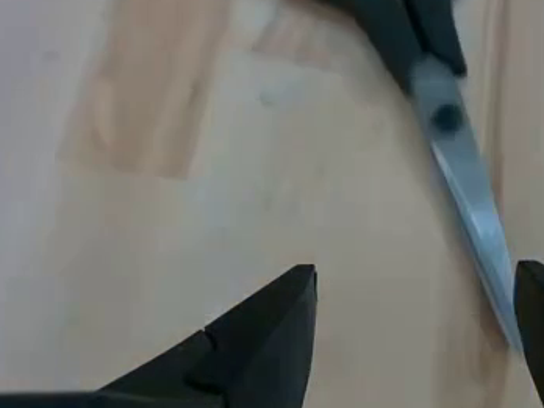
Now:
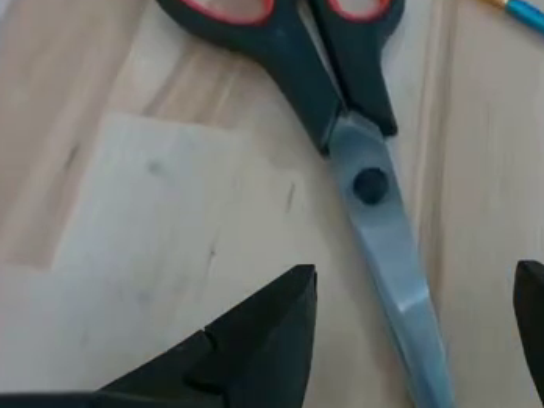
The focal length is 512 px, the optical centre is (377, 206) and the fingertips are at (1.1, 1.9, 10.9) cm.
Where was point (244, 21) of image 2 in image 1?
out of view
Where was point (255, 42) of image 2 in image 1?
out of view
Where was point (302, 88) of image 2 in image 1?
[385, 35]
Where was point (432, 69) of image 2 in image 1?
[492, 20]
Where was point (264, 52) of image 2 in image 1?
[352, 4]
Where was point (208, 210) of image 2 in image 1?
[313, 137]
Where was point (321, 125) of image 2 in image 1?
[403, 68]
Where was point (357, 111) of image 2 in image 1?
[432, 56]
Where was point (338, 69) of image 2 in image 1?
[415, 18]
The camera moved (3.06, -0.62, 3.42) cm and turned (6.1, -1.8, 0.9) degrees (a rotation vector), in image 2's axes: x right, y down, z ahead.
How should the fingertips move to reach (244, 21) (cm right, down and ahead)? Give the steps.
Same point in image 1: out of view, so can't triangulate
Depth ≈ 15.3 cm
Right of the camera = (x − centre x) × depth ÷ focal length = (244 − 377) × 15.3 ÷ 512 = -4.0 cm
Down from the camera = (y − centre y) × depth ÷ focal length = (21 − 206) × 15.3 ÷ 512 = -5.5 cm
From the fingertips = (right, down, depth) − fingertips = (-4.0, -5.5, 15.3) − (1.1, 1.9, 10.9) = (-5.1, -7.4, 4.4) cm
Between the fingers? no
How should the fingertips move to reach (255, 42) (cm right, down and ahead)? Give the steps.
Same point in image 1: out of view, so can't triangulate
Depth ≈ 15.2 cm
Right of the camera = (x − centre x) × depth ÷ focal length = (255 − 377) × 15.2 ÷ 512 = -3.6 cm
Down from the camera = (y − centre y) × depth ÷ focal length = (42 − 206) × 15.2 ÷ 512 = -4.9 cm
From the fingertips = (right, down, depth) − fingertips = (-3.6, -4.9, 15.2) − (1.1, 1.9, 10.9) = (-4.7, -6.8, 4.3) cm
Between the fingers? no
